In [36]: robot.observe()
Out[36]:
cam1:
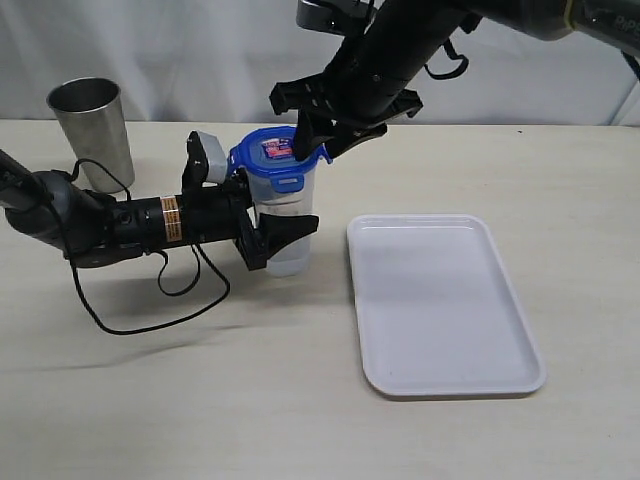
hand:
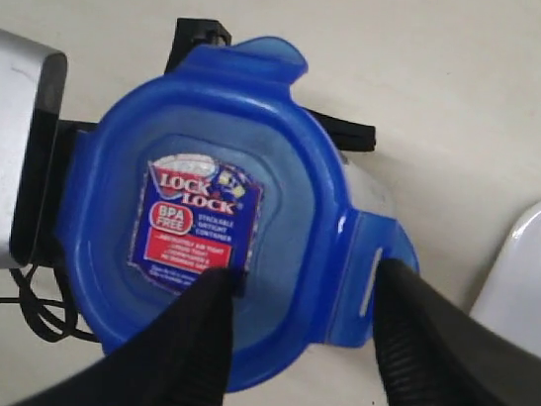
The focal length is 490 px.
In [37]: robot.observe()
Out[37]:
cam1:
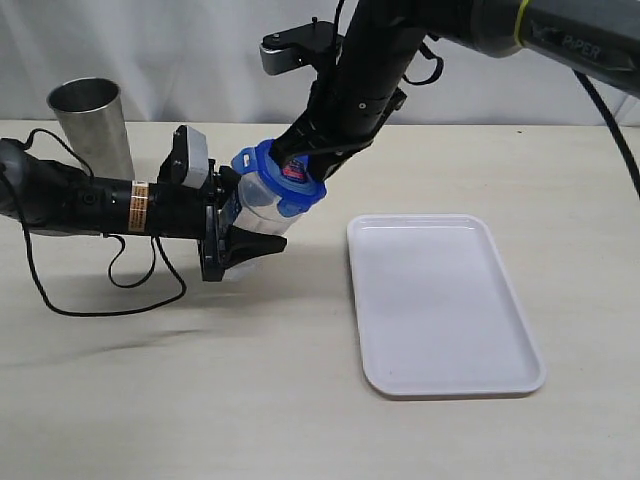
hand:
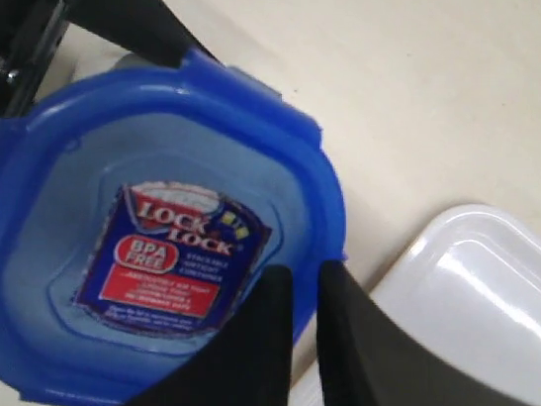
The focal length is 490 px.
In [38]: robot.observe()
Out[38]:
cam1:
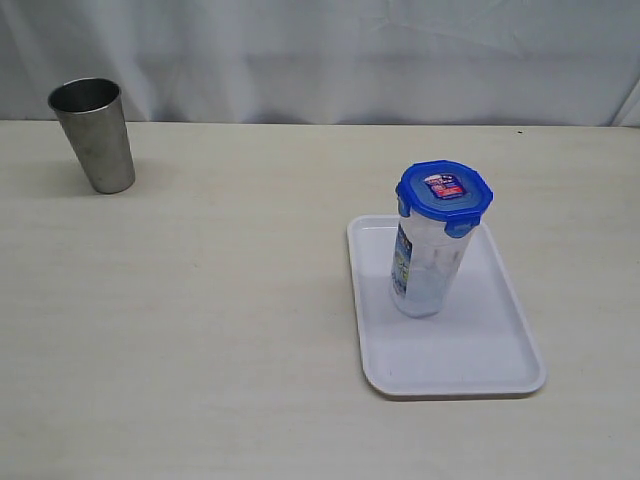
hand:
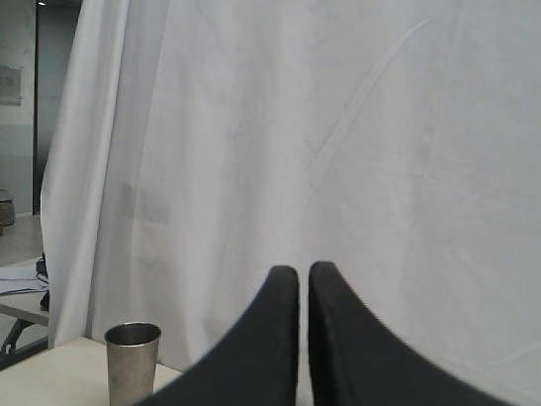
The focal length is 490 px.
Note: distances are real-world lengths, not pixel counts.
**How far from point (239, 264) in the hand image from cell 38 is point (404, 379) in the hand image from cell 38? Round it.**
Just about 84 cm.

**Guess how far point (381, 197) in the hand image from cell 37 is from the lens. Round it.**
It's about 26 cm away.

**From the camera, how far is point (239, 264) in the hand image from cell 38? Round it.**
About 90 cm from the camera.

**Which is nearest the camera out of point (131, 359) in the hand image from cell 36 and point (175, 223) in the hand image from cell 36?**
Closer: point (131, 359) in the hand image from cell 36

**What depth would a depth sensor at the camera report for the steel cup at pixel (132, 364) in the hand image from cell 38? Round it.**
It's roughly 79 cm from the lens.

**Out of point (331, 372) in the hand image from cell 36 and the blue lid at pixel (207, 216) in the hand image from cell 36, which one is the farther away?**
That would be point (331, 372) in the hand image from cell 36.

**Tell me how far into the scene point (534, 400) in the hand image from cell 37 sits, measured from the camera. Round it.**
Its depth is about 26 cm.

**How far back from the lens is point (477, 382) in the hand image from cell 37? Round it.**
Maybe 7 cm.

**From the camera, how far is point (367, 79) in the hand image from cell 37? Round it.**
About 26 cm.

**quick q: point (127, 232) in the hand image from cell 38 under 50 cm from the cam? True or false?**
False

